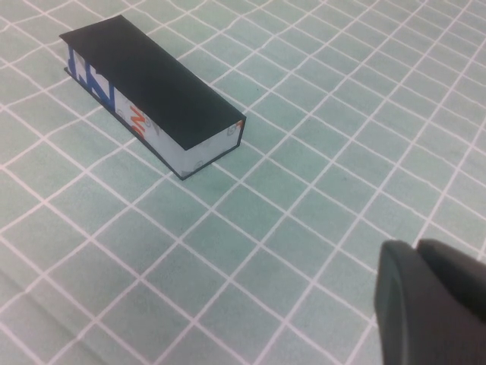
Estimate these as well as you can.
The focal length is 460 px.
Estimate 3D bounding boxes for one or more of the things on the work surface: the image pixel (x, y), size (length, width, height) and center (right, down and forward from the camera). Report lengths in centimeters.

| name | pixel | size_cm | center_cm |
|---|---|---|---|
| black rectangular box | [175, 114] | [16.6, 6.8, 3.6] | [-8.1, -7.6, 40.6] |

